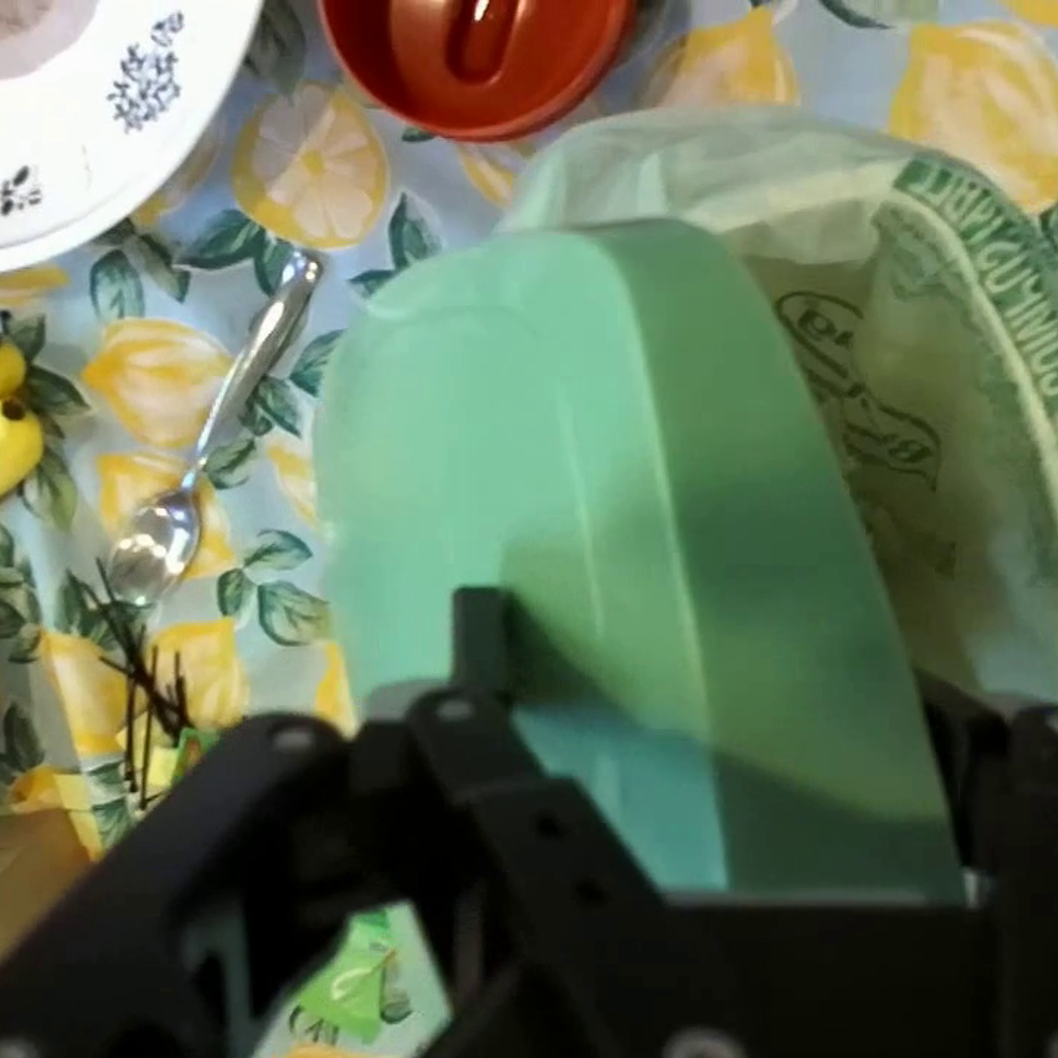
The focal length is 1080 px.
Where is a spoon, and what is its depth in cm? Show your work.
Pixel: (157, 545)
Edges: (126, 600), (319, 262)
Span in pixels = sqrt((319 - 126)**2 + (600 - 262)**2) = 389 px
Real span ~ 20.2 cm
Distance = focal length * real span / span in pixels = 1080 * 20.2 / 389 = 56.1 cm
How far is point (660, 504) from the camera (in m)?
0.129
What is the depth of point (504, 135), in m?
0.454
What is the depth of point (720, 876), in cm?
12.0
